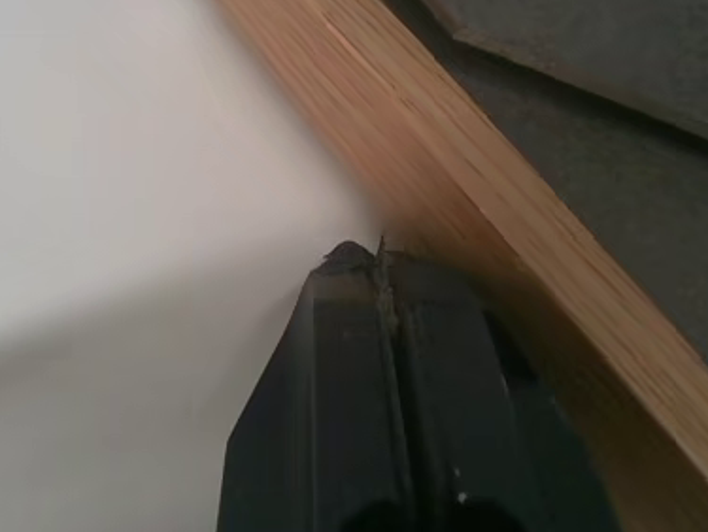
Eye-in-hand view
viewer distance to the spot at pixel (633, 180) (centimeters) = 9.6
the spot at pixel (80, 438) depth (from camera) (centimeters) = 9.0
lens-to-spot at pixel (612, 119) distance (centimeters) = 10.0
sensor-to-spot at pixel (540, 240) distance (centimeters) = 8.5
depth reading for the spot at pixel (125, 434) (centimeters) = 9.1
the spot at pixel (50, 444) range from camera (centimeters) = 8.9
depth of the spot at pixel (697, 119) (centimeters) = 9.8
